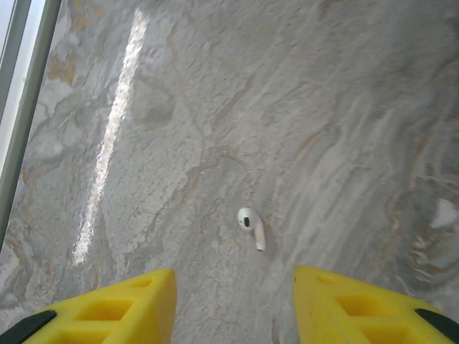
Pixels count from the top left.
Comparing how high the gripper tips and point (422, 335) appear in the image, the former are higher.
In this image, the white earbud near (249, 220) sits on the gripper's right.
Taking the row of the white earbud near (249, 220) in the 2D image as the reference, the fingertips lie below it.
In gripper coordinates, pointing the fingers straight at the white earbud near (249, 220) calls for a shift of 1.0 cm right and 3.3 cm down.
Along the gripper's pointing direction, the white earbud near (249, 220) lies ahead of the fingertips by 7.8 cm.
